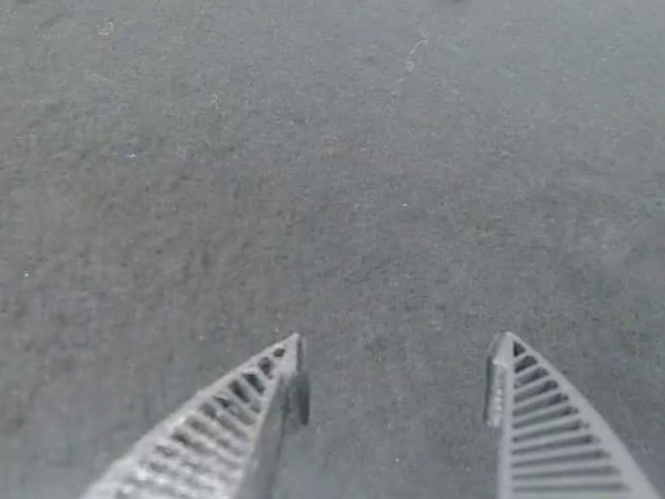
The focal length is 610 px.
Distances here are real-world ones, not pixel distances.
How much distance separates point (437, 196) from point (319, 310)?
69 mm

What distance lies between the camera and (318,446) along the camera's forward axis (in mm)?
193

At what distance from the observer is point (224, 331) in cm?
21.5

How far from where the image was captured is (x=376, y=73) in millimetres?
282

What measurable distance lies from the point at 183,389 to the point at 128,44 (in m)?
0.182

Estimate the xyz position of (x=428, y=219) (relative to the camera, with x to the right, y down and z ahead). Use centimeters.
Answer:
(3.8, -1.2, 23.8)

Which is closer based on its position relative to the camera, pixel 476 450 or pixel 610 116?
pixel 476 450

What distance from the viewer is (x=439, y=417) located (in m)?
0.196

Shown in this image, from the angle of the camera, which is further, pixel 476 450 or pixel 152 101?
pixel 152 101

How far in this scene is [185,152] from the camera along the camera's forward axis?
0.261 meters

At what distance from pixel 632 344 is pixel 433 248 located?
76mm

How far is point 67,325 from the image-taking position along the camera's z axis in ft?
0.717

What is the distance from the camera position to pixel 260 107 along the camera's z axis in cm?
27.4

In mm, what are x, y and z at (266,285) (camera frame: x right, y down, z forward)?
(-25, 13, 225)

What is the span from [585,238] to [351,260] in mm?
90

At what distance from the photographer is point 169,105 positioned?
10.89 inches

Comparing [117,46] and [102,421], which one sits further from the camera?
[117,46]

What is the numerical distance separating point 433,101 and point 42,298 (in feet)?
0.591

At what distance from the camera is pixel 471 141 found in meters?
0.258

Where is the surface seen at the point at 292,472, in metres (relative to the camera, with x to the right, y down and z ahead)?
(-0.012, 0.069, 0.188)

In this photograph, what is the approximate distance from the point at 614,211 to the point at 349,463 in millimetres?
142
